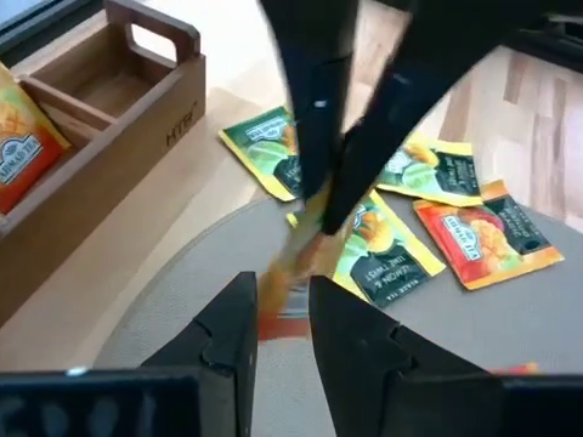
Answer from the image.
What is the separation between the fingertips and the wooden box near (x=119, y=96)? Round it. ~0.23 m.
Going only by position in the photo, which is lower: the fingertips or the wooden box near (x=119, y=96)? The fingertips.
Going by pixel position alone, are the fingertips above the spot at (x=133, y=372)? Yes.
